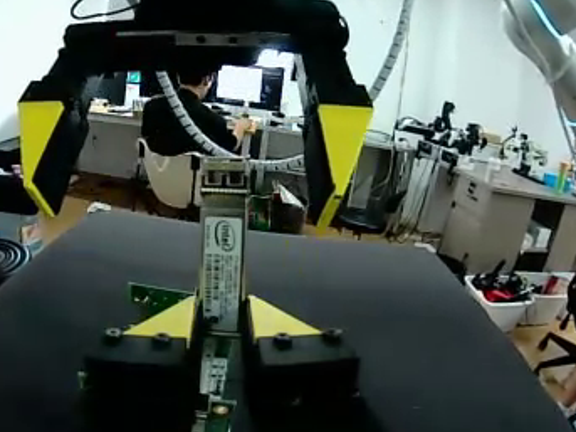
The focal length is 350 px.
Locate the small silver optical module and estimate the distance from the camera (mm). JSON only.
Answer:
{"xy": [222, 258], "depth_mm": 100}

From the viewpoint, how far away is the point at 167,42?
144 millimetres

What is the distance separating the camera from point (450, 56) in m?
2.73

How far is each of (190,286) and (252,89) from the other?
7.941 ft

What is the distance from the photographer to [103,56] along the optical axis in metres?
0.13

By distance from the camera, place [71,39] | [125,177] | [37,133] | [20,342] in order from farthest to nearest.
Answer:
[125,177] → [20,342] → [71,39] → [37,133]

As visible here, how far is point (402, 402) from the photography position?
1.043 ft

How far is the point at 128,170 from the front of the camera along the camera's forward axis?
297.1 centimetres

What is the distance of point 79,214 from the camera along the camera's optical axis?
2.18 metres

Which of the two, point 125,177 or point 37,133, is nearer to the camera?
point 37,133

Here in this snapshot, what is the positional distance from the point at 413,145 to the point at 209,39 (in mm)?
2658

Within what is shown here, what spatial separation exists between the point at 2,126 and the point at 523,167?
4140 mm

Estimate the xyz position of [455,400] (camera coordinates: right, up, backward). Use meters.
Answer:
(0.192, -0.205, -0.319)

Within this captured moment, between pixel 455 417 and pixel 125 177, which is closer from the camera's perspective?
pixel 455 417

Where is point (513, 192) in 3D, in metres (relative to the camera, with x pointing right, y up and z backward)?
(1.268, 0.079, -1.682)

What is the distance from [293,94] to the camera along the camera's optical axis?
272.3 centimetres

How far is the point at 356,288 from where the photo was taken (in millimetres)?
527

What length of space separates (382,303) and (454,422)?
22.7 centimetres
